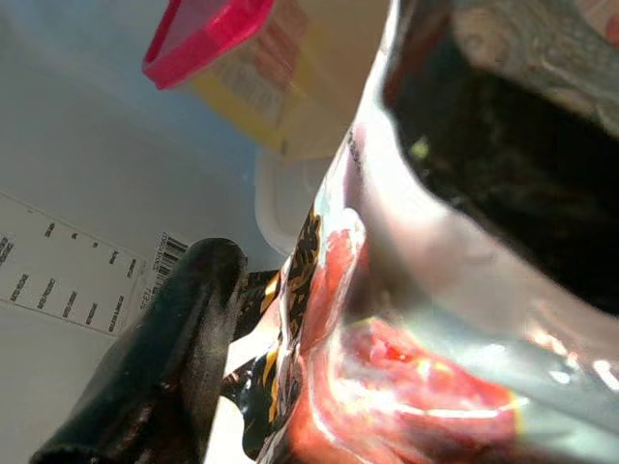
Where along the depth axis is point 162,307, counting from the camera?
[1] 0.030 meters [2] 0.020 meters [3] 0.068 meters [4] 0.045 meters

3

Where along the depth axis is point 168,335, counting from the camera?
[1] 0.063 meters [2] 0.099 meters [3] 0.040 meters

1

Where along the depth axis is point 134,285, counting from the camera?
[1] 0.408 meters [2] 0.198 meters

2

